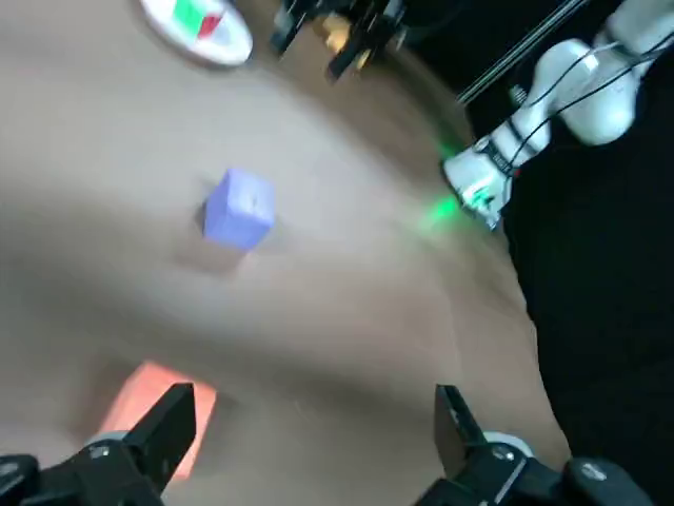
**Check the distance from my fingertips to the purple block seen at (240, 209).
[A] 18.2 inches
[B] 12.8 inches
[C] 25.8 inches**
B

**What distance is the orange block seen at (145, 388) from the robot's fingertips?
[A] 14.9 inches
[B] 7.9 inches**
B

